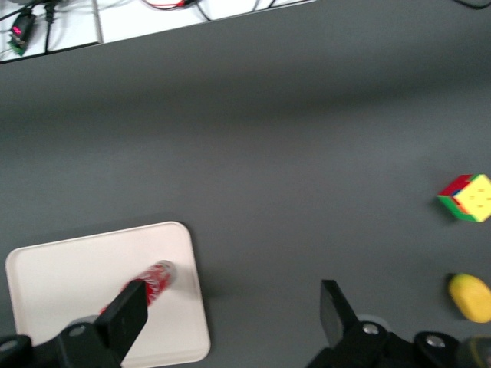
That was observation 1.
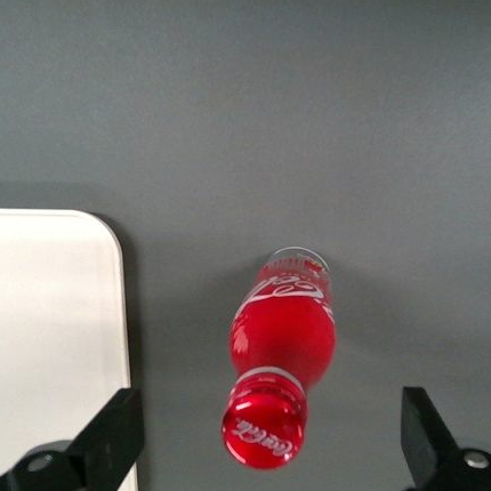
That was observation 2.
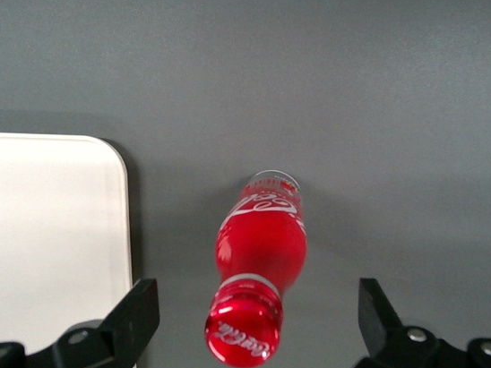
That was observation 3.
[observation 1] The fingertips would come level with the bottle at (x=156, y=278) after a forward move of 31 centimeters.
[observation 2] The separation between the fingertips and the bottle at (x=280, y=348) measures 3 centimeters.
